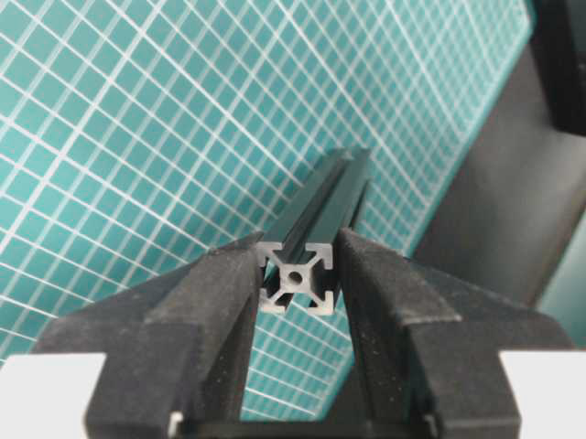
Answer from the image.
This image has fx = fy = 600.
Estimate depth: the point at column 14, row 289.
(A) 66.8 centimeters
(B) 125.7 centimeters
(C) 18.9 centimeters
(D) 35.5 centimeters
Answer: C
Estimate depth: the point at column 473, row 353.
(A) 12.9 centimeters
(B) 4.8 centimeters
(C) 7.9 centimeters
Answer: C
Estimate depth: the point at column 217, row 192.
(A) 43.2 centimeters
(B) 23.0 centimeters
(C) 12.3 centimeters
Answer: B
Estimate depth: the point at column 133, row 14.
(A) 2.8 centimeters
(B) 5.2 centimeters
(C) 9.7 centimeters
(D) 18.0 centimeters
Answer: D
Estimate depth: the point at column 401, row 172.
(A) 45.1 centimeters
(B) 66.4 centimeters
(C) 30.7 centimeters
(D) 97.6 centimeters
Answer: C
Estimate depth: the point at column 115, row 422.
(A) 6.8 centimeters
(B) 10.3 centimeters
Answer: A
